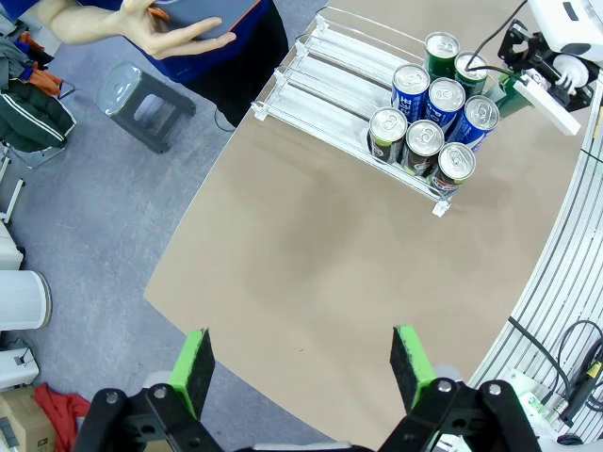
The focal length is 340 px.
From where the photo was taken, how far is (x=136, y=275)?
1.61m

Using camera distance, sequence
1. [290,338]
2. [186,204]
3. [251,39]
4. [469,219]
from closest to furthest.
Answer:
[469,219] < [290,338] < [251,39] < [186,204]

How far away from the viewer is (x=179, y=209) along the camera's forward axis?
1.60 m

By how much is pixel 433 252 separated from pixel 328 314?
20.1cm

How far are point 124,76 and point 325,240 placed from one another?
1.31 metres

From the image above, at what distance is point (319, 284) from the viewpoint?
1.815 feet

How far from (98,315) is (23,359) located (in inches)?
33.64

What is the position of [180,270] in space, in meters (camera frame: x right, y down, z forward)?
(-0.231, 0.080, 0.609)

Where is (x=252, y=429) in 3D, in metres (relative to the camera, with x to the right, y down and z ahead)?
(-0.231, 0.943, 1.377)

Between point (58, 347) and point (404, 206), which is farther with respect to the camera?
point (58, 347)

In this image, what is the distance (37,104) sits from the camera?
1.42 m

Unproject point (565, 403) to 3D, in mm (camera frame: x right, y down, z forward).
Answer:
(555, 370, 483)

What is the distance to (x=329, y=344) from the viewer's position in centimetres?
54.0

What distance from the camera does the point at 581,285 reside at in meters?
0.56

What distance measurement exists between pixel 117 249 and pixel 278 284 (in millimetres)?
1451

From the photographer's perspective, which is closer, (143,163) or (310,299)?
(310,299)

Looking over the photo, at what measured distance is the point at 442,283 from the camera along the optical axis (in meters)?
0.51

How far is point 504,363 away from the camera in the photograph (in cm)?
58.3

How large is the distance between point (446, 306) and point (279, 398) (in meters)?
0.33

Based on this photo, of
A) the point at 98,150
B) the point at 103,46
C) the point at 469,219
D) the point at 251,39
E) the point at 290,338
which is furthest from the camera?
the point at 103,46

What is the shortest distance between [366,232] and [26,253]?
2.44 meters

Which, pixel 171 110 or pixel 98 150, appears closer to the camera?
pixel 171 110

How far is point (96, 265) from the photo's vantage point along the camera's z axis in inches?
65.74
